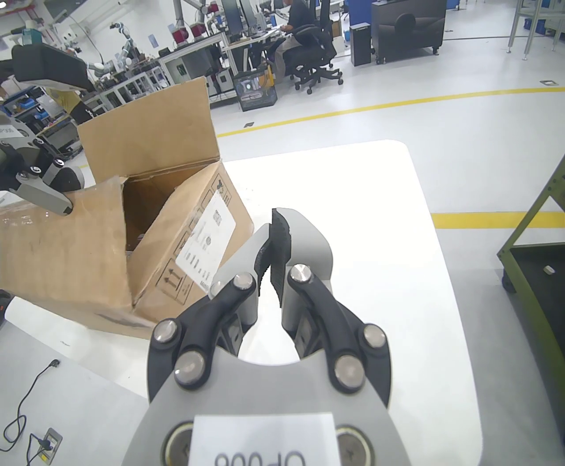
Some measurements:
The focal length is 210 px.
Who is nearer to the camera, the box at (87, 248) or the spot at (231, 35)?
the box at (87, 248)
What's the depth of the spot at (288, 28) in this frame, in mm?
about 2580 mm
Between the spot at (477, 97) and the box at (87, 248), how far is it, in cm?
about 257.9 cm
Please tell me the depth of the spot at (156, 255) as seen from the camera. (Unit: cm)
about 22.7 cm
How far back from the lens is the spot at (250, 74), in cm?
about 252.1 cm
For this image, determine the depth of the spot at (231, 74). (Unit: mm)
about 2885 mm
